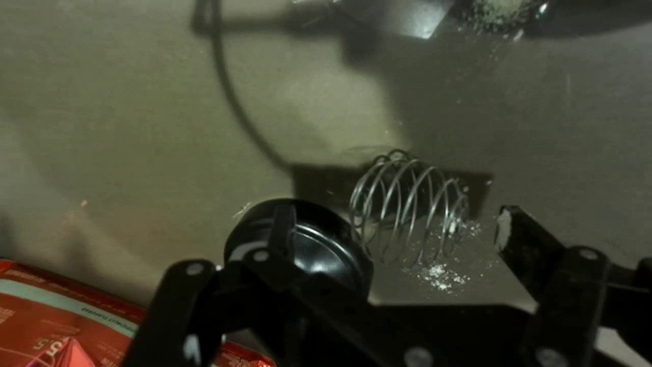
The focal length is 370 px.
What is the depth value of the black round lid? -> 206 mm
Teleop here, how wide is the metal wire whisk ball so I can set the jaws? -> 67 mm
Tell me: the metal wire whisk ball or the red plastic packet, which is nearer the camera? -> The metal wire whisk ball
